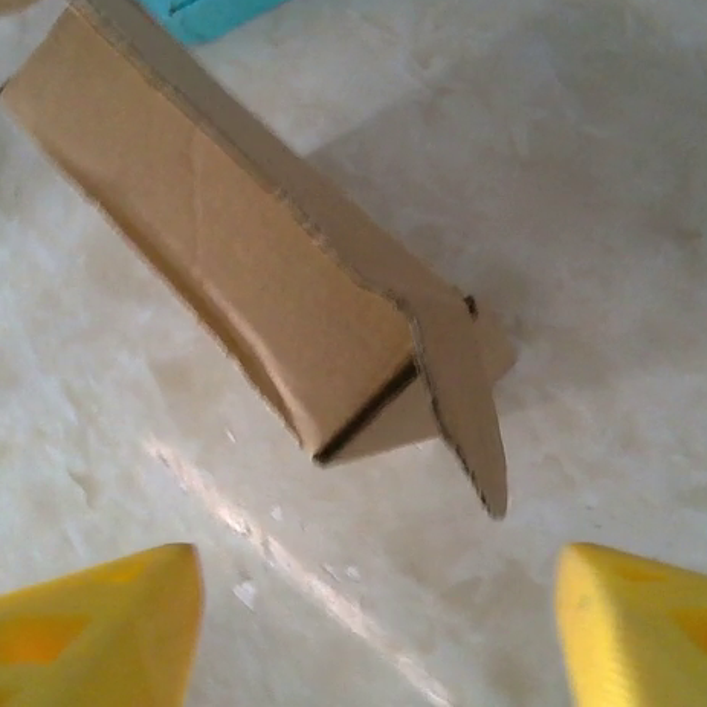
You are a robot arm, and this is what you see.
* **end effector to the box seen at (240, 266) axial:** 7 centimetres
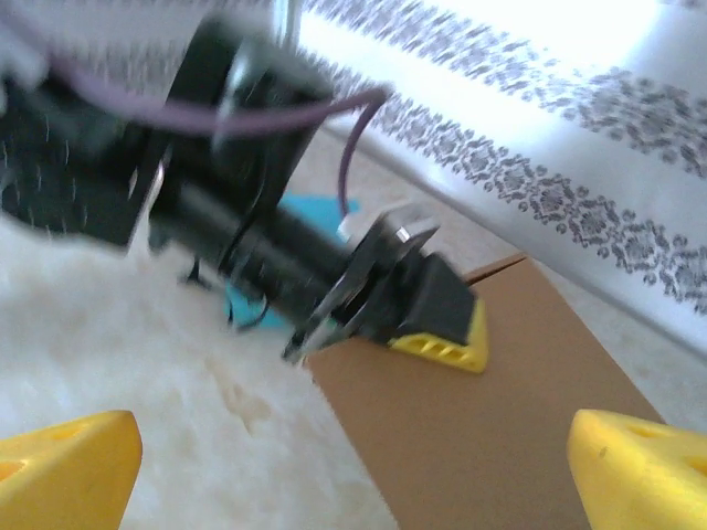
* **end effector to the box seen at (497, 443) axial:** 9 centimetres
